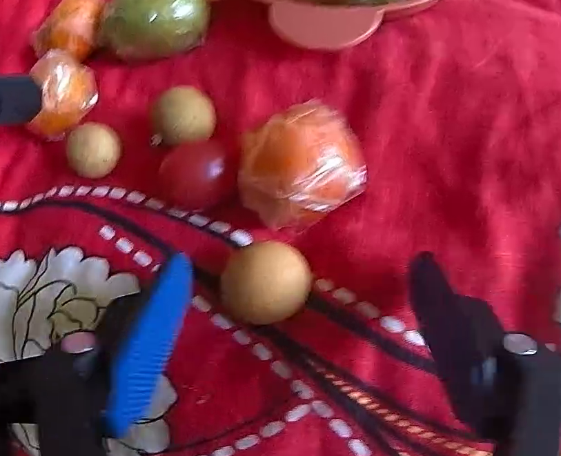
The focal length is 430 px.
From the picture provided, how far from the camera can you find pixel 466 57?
155mm

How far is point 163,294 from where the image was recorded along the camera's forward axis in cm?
9.9

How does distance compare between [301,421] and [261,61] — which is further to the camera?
[261,61]

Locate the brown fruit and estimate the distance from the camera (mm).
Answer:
(265, 281), 125 mm

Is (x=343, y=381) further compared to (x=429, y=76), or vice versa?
(x=429, y=76)

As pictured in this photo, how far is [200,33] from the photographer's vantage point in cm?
18.3

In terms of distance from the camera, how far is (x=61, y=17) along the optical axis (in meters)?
0.17

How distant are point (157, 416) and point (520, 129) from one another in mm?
161

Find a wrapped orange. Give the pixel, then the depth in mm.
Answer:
(63, 92), 164 mm

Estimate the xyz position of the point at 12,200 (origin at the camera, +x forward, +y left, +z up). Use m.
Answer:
(0.163, 0.120, 0.007)

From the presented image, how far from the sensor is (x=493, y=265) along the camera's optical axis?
124mm

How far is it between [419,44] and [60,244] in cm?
16.9

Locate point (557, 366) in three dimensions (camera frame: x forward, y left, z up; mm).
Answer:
(66, -52, -29)

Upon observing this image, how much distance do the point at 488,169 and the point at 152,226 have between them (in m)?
0.12

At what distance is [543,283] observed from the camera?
11.8cm

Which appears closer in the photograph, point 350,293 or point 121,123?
point 350,293

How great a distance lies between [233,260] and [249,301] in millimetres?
14

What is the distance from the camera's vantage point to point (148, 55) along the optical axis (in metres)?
0.18

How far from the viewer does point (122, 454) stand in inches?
4.81
